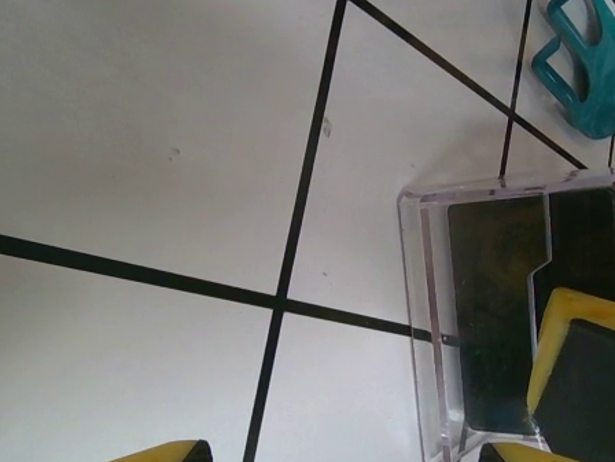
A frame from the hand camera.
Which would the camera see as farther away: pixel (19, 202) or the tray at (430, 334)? the tray at (430, 334)
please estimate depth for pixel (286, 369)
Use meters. 0.160 meters
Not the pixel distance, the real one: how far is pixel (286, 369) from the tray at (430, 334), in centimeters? 6.6 centimeters
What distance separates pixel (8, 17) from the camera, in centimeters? 11.9 centimeters
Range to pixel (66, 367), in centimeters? 12.3 centimeters
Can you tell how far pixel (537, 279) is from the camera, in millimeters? 183 millimeters
